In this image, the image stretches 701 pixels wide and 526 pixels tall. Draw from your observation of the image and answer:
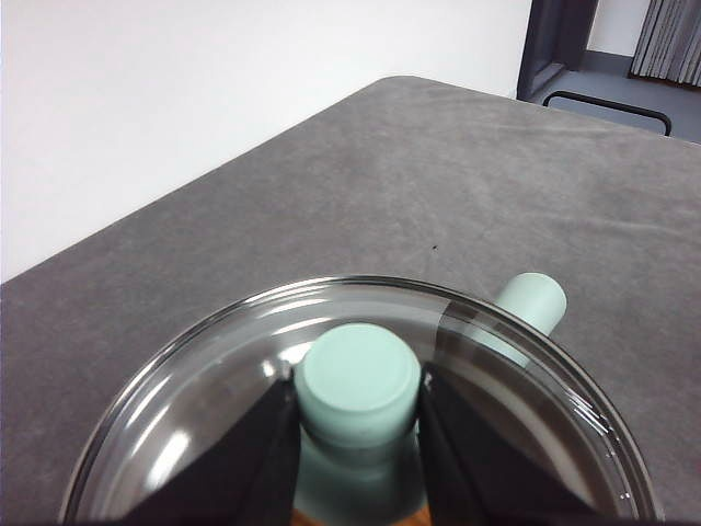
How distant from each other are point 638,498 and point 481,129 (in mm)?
594

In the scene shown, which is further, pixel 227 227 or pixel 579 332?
pixel 227 227

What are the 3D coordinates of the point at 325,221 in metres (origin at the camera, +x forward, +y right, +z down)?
(0.513, -0.034, -0.043)

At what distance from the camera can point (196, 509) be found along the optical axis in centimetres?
7.0

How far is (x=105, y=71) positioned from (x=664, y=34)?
316.8cm

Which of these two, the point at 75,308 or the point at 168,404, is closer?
the point at 168,404

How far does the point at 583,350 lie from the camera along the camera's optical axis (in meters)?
0.382

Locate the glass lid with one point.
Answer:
[219,393]

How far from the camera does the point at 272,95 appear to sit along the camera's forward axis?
2.077 ft

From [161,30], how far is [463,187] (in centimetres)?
34.8

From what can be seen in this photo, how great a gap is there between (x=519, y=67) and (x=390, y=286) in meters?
1.305

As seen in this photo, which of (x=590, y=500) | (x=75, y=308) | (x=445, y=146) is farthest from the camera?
(x=445, y=146)

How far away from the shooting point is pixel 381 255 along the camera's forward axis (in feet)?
1.543

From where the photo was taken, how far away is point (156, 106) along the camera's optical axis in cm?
50.8

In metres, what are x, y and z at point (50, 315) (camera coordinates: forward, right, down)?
(0.415, -0.255, 0.043)

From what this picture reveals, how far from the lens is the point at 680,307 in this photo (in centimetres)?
41.4

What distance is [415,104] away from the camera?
0.737m

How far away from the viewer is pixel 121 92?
473 mm
